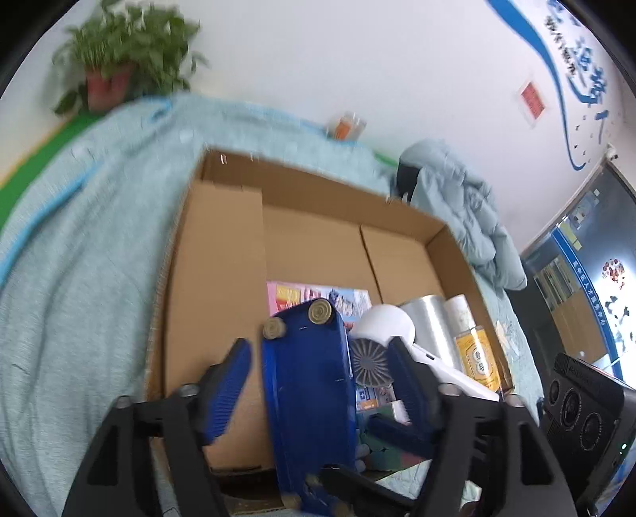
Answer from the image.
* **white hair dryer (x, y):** [384, 323]
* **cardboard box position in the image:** [318, 187]
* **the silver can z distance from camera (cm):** 23.4
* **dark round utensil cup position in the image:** not found
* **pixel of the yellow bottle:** [477, 353]
